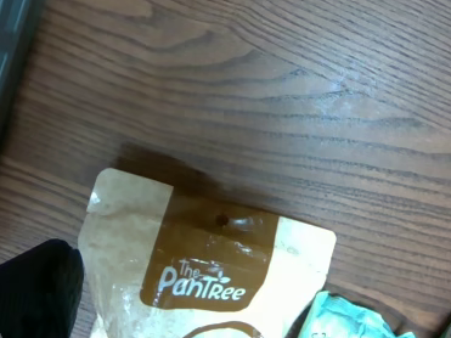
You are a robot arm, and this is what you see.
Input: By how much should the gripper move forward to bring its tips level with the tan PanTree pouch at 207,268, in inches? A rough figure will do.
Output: Approx. 4 in
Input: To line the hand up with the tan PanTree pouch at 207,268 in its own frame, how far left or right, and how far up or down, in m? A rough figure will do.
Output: 0.03 m left, 0.10 m down
